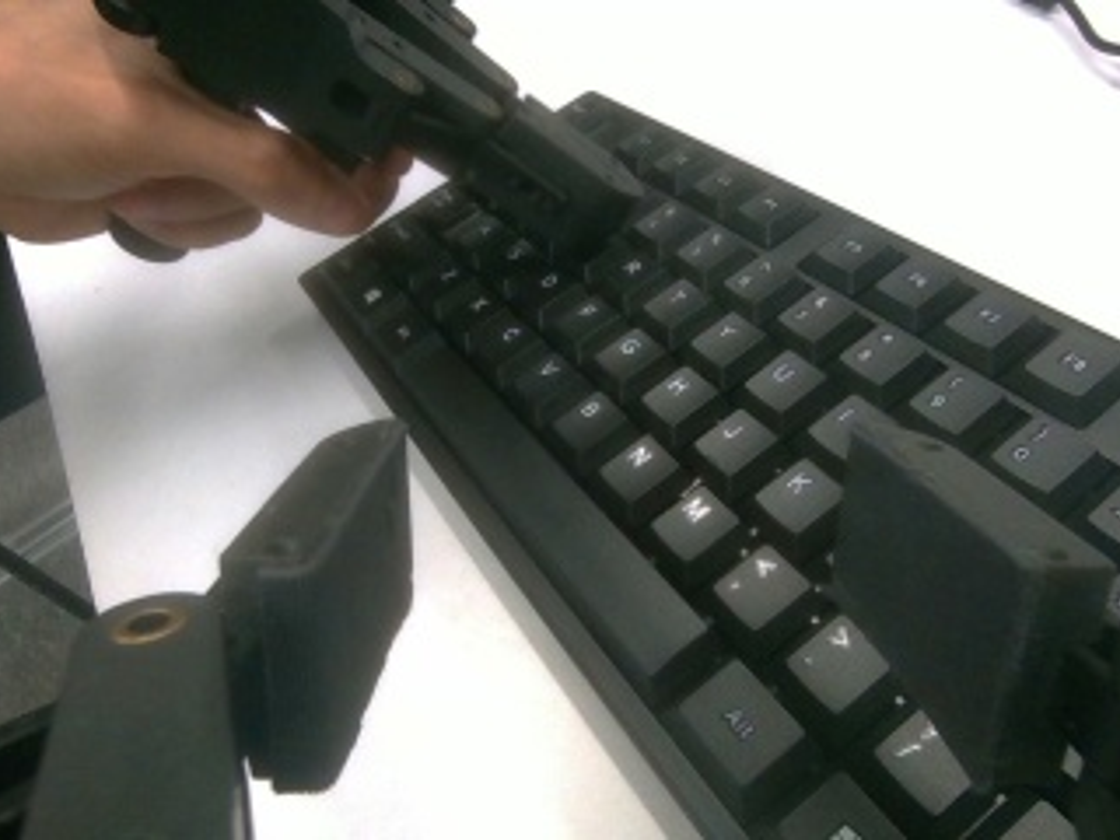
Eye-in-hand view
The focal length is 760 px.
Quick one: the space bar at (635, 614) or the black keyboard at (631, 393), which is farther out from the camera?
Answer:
The black keyboard
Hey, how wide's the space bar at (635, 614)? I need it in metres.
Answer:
0.017 metres
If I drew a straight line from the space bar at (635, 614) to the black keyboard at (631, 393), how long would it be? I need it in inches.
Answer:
2.2 inches
